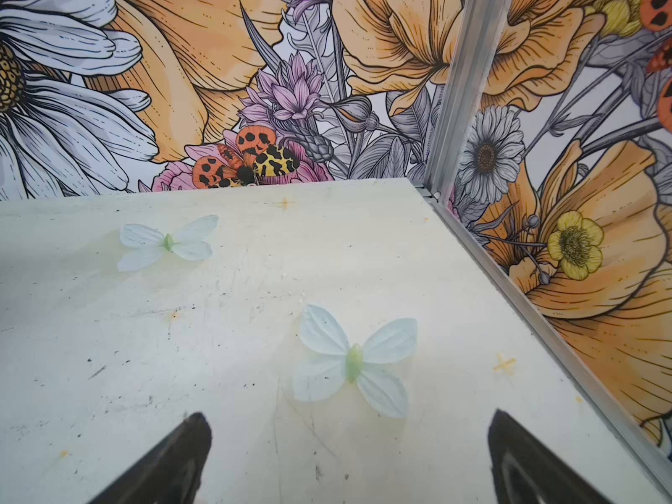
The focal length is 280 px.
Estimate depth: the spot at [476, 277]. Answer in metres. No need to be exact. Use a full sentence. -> The spot at [476, 277] sits 0.30 m from the camera.
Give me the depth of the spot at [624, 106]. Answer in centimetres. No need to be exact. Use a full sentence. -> The spot at [624, 106] appears at a camera distance of 23 cm.
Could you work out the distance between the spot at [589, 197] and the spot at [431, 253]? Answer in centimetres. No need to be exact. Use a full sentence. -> The Euclidean distance from the spot at [589, 197] to the spot at [431, 253] measures 16 cm.
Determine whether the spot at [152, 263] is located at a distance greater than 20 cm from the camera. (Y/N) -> Y
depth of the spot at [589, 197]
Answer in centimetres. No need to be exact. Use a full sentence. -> Along the camera's viewing axis, the spot at [589, 197] is 26 cm out.
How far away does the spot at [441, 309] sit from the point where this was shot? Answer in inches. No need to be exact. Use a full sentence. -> From the viewpoint of this photo, the spot at [441, 309] is 10 in away.
